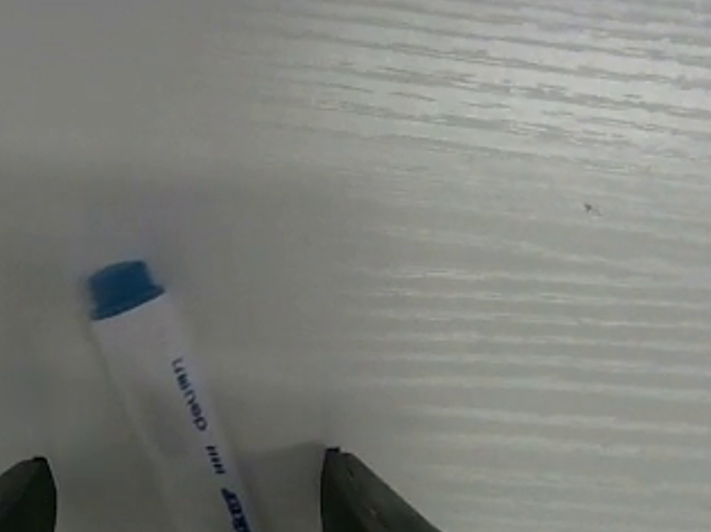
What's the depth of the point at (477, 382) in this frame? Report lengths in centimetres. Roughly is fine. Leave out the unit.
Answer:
15
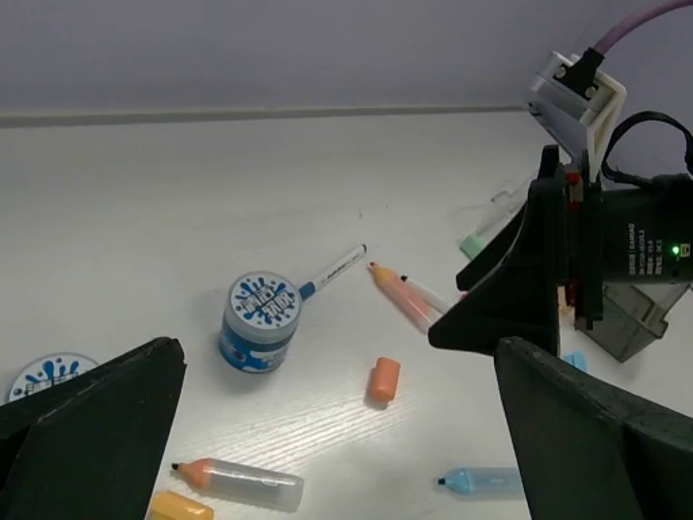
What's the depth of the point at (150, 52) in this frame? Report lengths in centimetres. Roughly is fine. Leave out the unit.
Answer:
63
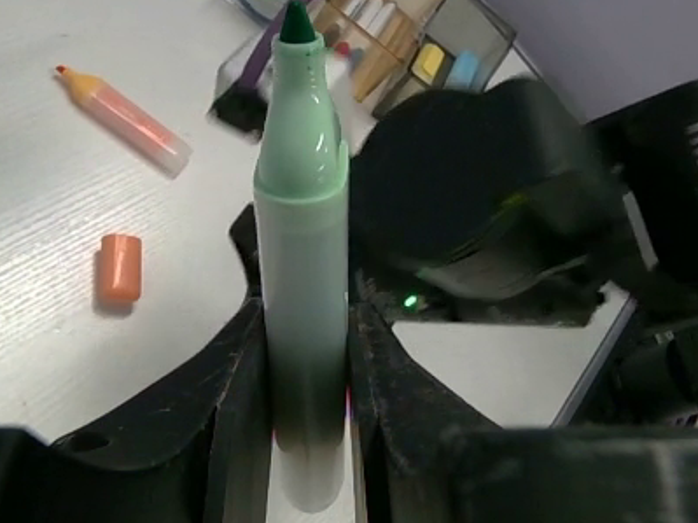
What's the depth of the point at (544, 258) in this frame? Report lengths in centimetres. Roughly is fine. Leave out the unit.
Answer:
22
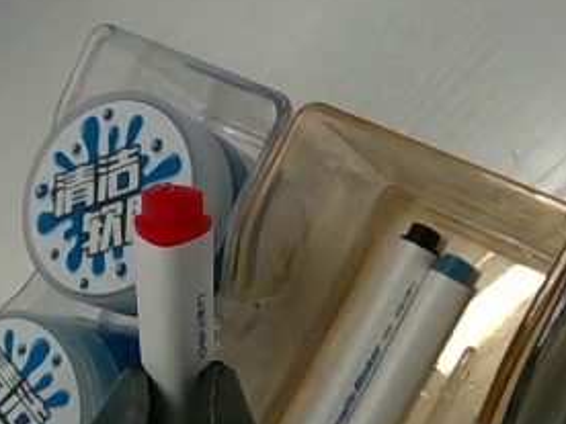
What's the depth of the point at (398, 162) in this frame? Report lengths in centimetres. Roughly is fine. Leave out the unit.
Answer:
21
